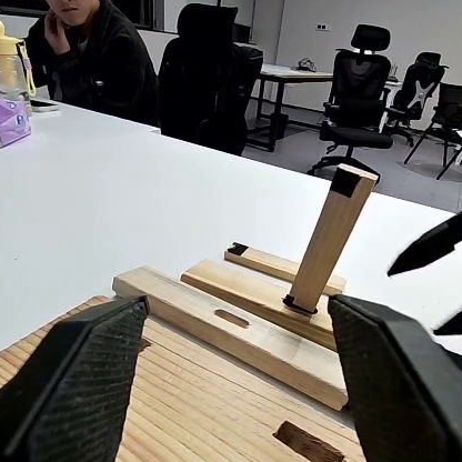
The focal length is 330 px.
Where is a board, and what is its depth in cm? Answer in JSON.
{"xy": [310, 368], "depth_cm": 23.7}
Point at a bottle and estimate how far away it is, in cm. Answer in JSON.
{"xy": [9, 71], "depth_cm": 71.9}
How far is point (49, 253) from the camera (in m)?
0.351
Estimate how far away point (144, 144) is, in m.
0.708
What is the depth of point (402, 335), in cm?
6.8
